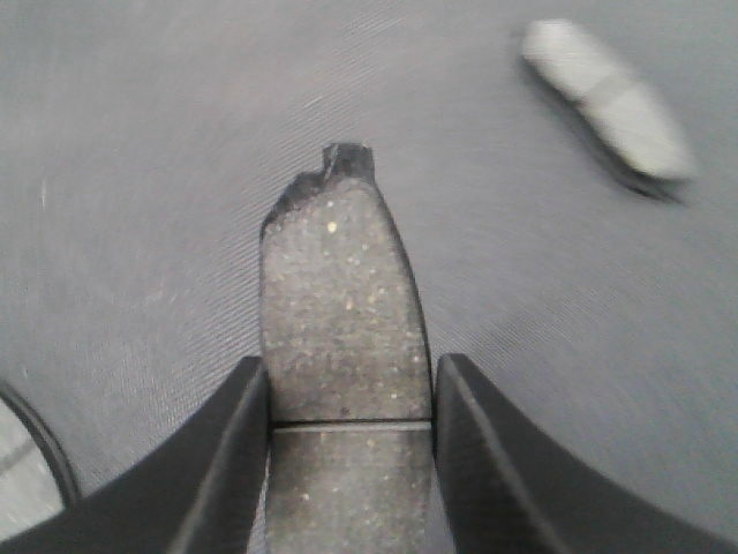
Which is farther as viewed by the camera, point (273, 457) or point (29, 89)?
point (29, 89)

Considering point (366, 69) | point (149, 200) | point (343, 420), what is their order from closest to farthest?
point (343, 420), point (149, 200), point (366, 69)

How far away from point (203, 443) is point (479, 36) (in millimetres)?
286

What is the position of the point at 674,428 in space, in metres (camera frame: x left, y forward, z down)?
(-0.144, 0.259, 0.080)

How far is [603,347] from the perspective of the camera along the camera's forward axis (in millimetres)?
267

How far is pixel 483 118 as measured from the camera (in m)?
0.297

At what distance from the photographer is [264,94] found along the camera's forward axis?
299 millimetres

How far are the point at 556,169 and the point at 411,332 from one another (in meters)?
0.204

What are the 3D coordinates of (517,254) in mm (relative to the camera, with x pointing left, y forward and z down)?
(-79, 277, 2)

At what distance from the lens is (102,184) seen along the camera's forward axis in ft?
0.927

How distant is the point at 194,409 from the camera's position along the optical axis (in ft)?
0.829

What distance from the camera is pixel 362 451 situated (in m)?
0.114

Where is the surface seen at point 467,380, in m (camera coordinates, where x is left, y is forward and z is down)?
(-0.021, 0.104, 0.024)

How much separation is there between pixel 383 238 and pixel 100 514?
80mm

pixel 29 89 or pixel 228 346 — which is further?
pixel 29 89

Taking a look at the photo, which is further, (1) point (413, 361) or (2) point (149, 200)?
(2) point (149, 200)

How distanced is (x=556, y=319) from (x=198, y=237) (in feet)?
0.575

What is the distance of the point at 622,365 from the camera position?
0.869ft

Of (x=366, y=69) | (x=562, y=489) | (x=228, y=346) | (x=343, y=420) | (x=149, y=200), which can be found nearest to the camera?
(x=562, y=489)

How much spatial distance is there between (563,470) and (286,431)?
0.062 meters

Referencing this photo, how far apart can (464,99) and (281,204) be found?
196 millimetres

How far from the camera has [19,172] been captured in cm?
28.4

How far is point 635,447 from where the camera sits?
256mm
